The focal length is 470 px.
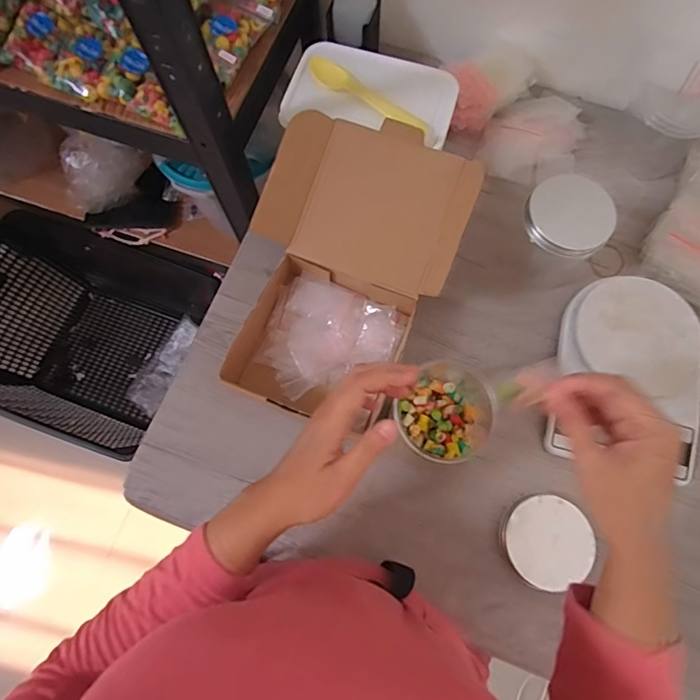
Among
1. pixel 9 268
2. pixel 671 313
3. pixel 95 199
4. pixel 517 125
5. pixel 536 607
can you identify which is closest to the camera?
pixel 536 607

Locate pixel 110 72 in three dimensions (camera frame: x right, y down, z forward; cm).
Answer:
(-27.4, -31.8, 53.3)

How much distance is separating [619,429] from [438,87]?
432 mm

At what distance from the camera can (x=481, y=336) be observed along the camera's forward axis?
55.3 centimetres

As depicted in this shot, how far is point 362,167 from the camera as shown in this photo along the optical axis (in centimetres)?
52.0

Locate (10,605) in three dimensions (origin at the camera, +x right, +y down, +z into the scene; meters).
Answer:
(-0.934, 0.701, 1.348)

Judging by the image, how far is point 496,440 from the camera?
1.701ft

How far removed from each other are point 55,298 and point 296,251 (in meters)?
1.165

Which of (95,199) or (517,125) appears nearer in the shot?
(517,125)

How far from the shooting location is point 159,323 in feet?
4.957

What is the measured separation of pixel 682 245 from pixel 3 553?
1710 millimetres

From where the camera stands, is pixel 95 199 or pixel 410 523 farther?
pixel 95 199

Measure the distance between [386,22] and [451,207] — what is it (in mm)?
335

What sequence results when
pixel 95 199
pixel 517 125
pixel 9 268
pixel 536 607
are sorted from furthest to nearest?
pixel 9 268, pixel 95 199, pixel 517 125, pixel 536 607

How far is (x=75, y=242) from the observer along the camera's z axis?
1.311 meters

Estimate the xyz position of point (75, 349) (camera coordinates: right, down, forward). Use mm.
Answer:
(-815, -3, 1420)

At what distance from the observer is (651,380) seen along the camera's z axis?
50.4cm

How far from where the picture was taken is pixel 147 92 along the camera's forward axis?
0.517 meters

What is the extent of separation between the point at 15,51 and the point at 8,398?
88.7 cm

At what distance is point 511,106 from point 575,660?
638 mm

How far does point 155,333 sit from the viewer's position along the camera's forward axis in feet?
4.939

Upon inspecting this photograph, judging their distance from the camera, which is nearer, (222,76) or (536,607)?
(536,607)

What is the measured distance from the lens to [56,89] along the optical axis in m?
0.556
